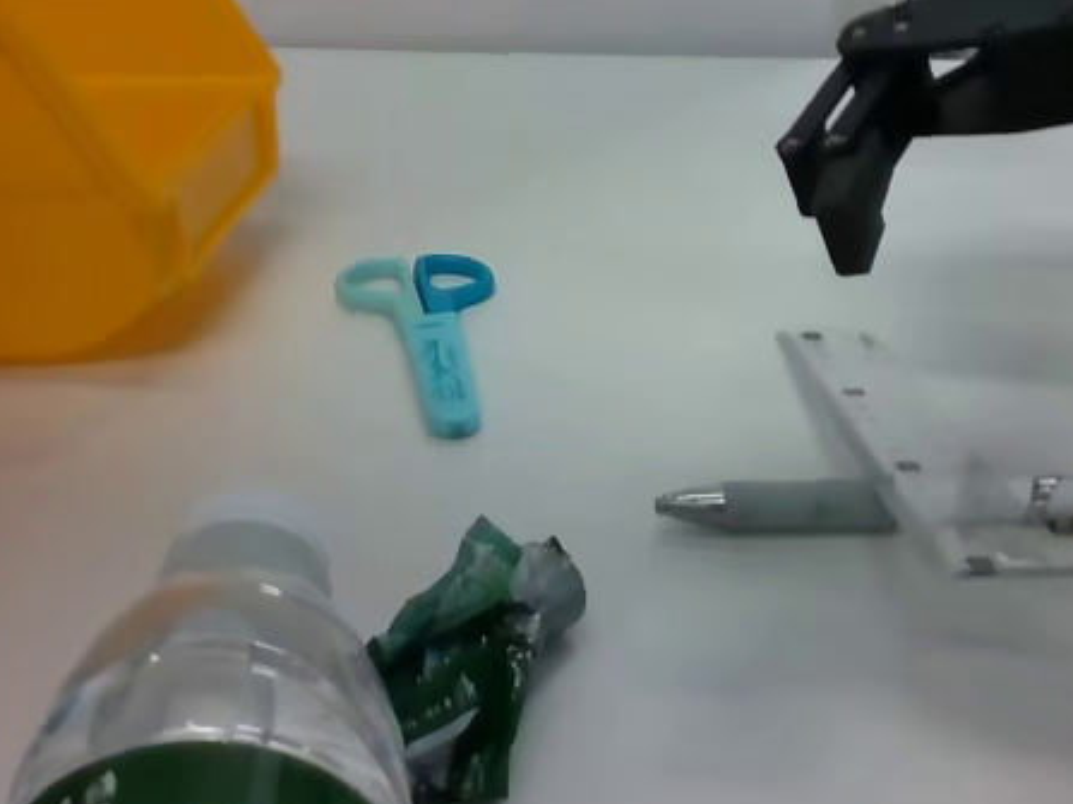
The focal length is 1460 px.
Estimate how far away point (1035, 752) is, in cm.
28.2
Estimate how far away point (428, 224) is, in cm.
56.8
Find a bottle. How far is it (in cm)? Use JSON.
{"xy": [222, 735], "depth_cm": 20.6}
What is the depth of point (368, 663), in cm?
24.3
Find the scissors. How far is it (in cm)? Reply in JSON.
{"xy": [430, 339], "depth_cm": 44.5}
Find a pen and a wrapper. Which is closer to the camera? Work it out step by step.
Pen: at (810, 507), depth ≈ 35.0 cm
Wrapper: at (474, 651), depth ≈ 27.8 cm
Compare the depths: 27.8 < 35.0
Closer: wrapper
